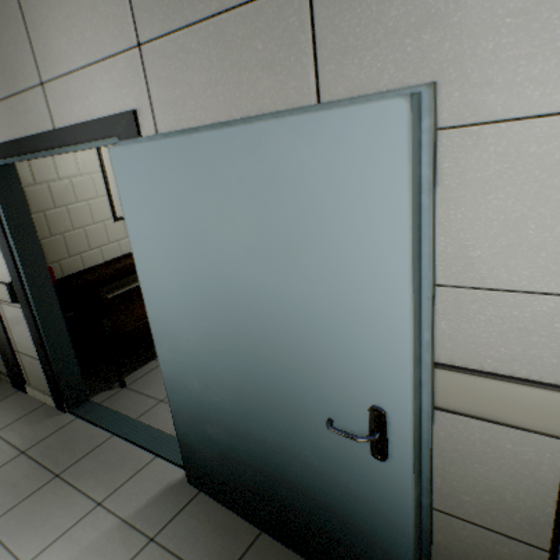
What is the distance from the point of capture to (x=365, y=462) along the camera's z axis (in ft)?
5.51

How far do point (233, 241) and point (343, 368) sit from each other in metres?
0.63

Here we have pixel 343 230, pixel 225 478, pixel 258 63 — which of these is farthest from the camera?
pixel 225 478

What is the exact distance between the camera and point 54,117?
235 cm

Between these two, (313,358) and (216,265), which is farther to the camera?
(216,265)

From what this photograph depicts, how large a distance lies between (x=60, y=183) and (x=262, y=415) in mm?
3406

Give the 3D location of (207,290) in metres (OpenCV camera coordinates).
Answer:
(-0.33, 0.05, 1.93)

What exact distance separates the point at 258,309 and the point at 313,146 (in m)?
0.67

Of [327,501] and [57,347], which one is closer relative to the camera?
[327,501]

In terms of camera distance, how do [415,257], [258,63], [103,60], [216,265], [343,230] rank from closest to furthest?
1. [415,257]
2. [343,230]
3. [258,63]
4. [216,265]
5. [103,60]

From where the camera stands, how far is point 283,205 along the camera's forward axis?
1.52 meters

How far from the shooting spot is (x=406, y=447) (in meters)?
1.54

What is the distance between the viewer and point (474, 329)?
1523 mm

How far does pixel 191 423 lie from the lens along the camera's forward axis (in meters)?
2.40

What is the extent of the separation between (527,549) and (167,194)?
195cm

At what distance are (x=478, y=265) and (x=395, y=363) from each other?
1.29 ft

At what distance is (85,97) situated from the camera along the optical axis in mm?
2163

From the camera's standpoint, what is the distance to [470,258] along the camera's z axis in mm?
1457

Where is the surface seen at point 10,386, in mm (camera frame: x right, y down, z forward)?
(-2734, 1074, 4155)

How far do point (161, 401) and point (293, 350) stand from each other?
7.66ft

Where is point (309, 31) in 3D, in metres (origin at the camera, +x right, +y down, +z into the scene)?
(0.08, -0.79, 1.49)

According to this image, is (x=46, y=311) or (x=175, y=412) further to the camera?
(x=46, y=311)

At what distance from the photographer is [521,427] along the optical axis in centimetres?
149
